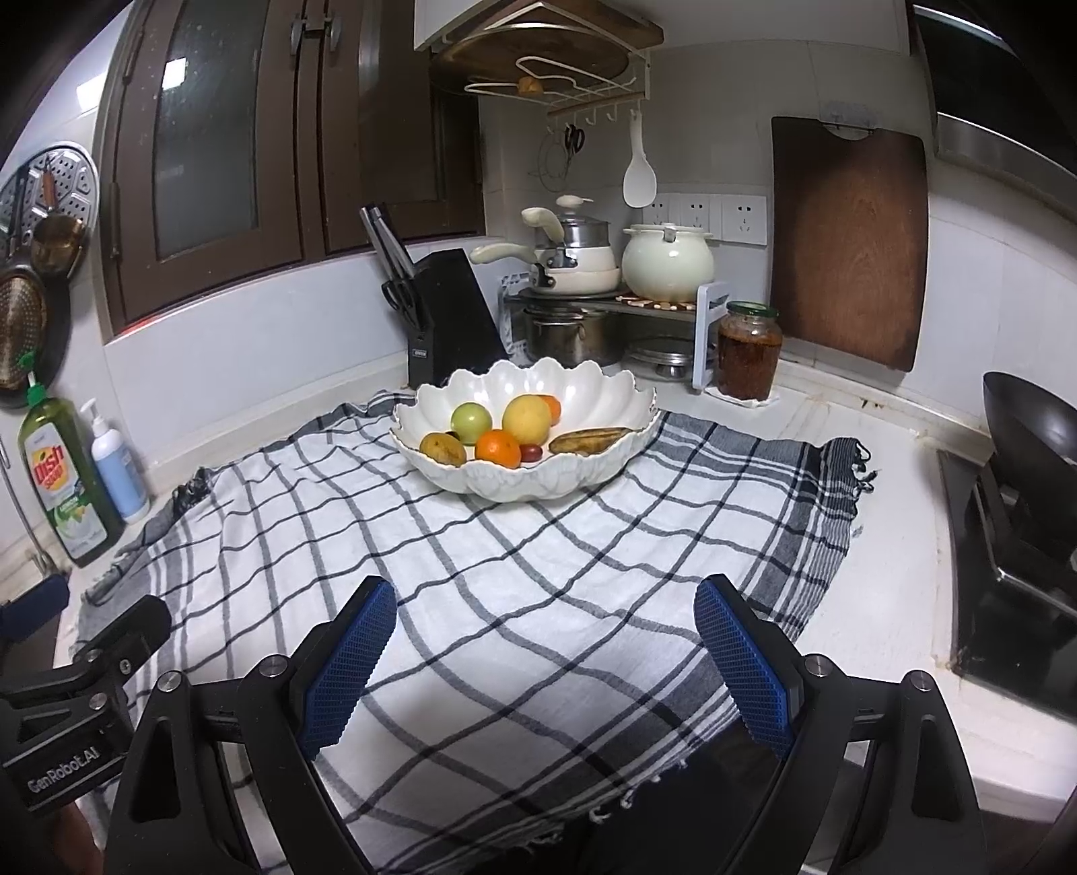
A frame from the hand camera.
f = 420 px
**Question:** Which side should I shove the jar from, left or right, so it slides out of the frame across the more distant side edge?
**Answer:** Right.

**Question:** Reading the picture like a line of English text, which of the jar or the brownish pear would you reach last?
**Answer:** The jar.

